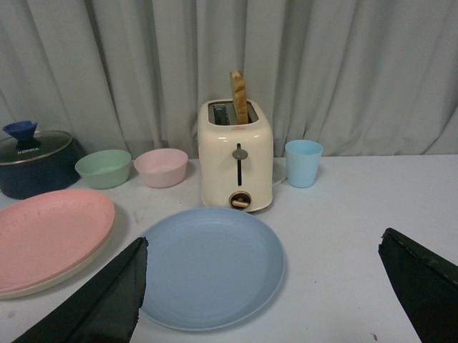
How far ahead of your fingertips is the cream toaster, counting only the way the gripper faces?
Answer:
0.326 m
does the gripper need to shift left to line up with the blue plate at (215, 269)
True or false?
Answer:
true
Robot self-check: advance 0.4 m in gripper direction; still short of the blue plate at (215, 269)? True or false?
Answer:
false
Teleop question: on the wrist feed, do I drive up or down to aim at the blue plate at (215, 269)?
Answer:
down
